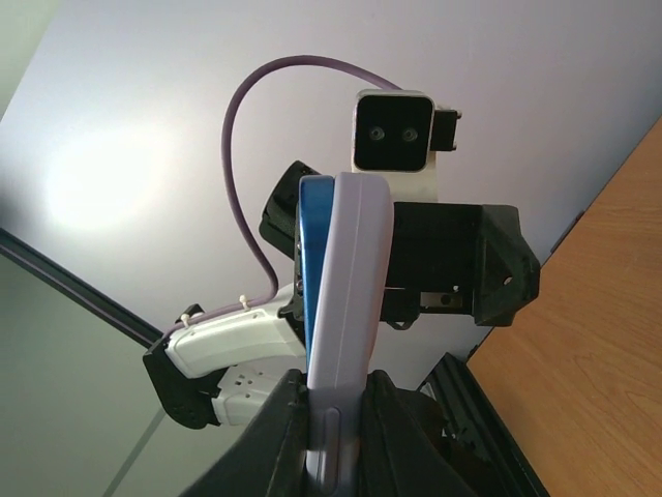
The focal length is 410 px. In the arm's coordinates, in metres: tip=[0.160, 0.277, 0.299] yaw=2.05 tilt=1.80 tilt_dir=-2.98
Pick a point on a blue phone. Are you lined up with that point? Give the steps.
Blue phone: at (316, 188)
Going straight down, the gripper lands: below the picture
Error right in the picture ≈ 0.034 m
Error up in the picture ≈ -0.004 m
Picture right, in the arm's axes = (cos(yaw), sin(yaw)) = (cos(2.05), sin(2.05)) = (-0.461, 0.887)
Picture up, in the arm's axes = (-sin(yaw), cos(yaw)) = (-0.887, -0.461)
Move = error right · picture right + error up · picture up = 0.034 · (-0.461, 0.887) + (-0.004) · (-0.887, -0.461) = (-0.012, 0.032) m
New position = tip + move = (0.160, 0.277) + (-0.012, 0.032) = (0.148, 0.309) m
Distance to move = √((-0.012)² + 0.032²) = 0.034 m
Lined up (within 0.02 m)? 0.034 ≥ 0.02, so no
